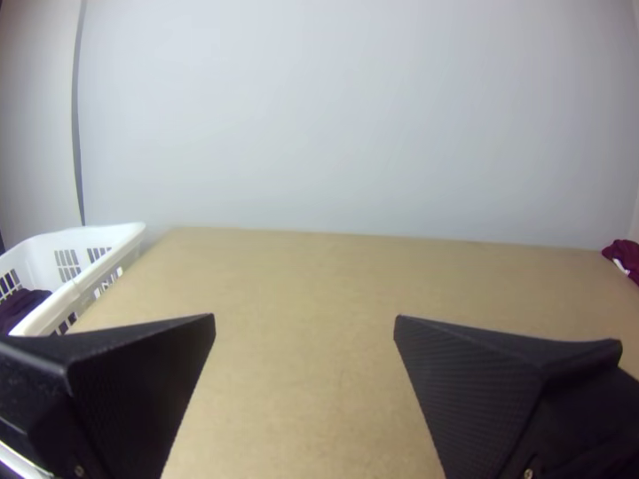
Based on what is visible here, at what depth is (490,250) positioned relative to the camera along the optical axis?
0.534 metres

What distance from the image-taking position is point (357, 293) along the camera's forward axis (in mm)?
372

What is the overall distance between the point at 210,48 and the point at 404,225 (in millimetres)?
595

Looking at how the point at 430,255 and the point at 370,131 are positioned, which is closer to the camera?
the point at 430,255

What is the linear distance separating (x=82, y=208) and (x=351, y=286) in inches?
30.94

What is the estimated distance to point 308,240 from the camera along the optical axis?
0.515 metres

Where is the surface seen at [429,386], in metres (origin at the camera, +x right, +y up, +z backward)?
(0.034, -0.044, -0.081)

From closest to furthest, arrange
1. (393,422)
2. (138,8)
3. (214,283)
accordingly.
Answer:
(393,422), (214,283), (138,8)

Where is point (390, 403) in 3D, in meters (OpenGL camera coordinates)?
(0.059, -0.132, -0.218)

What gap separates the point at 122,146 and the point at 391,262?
66.9 cm

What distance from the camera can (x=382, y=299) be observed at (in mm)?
363

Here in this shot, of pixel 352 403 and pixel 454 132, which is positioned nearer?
pixel 352 403

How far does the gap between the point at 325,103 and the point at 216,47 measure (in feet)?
0.892

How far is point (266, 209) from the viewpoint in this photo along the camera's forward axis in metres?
0.674

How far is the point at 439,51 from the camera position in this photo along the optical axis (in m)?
0.544

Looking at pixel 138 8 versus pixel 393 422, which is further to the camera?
pixel 138 8

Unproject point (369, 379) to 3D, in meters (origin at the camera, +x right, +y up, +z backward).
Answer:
(0.045, -0.120, -0.243)

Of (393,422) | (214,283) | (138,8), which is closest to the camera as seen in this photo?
(393,422)

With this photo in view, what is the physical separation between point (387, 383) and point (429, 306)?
0.468ft

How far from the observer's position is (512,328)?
0.308 metres

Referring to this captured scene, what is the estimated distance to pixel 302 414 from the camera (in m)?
0.205

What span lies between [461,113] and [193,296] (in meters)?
0.638

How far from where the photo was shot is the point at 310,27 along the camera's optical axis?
531 millimetres
